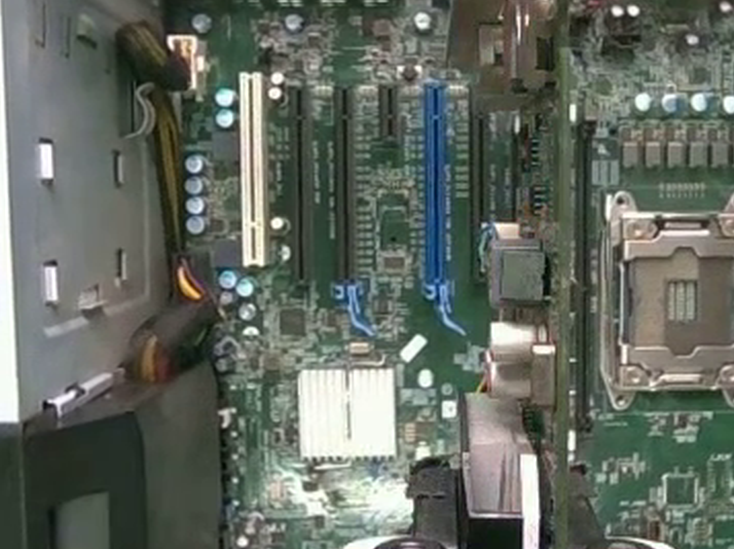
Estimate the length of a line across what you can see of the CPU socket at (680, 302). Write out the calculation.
Actual size ≈ 8.3 cm
Edges: (680, 214), (680, 389)
Size in the image = 389 − 214 = 175 px
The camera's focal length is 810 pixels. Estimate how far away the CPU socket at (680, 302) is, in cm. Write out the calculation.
Depth = focal length × actual size / size in the image = 810 × 8.3 / 175 = 38.4 cm
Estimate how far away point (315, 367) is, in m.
0.378
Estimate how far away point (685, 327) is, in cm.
38.2
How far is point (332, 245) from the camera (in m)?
0.375
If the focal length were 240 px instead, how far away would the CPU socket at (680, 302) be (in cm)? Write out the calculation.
Depth = focal length × actual size / size in the image = 240 × 8.3 / 175 = 11.4 cm
